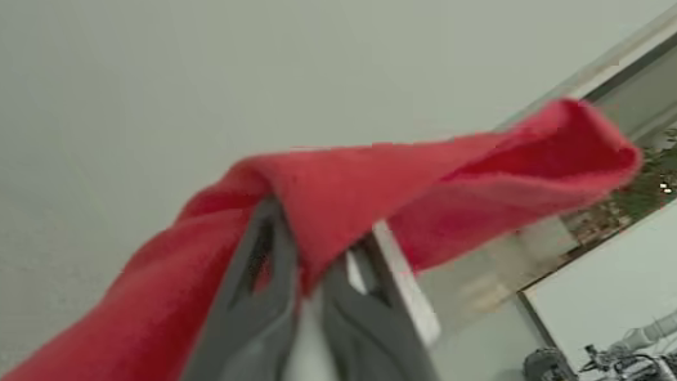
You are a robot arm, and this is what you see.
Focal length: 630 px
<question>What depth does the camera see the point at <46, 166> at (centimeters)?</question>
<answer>76.1 centimeters or so.</answer>
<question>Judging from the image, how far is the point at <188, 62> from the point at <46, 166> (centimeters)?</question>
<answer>approx 23.0 centimeters</answer>
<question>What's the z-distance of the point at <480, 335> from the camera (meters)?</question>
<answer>About 2.793 meters.</answer>
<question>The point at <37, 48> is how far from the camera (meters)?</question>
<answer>It's 0.627 meters away.</answer>
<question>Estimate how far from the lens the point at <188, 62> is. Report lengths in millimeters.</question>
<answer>Approximately 718 millimeters.</answer>
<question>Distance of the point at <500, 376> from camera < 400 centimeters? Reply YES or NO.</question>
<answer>YES</answer>
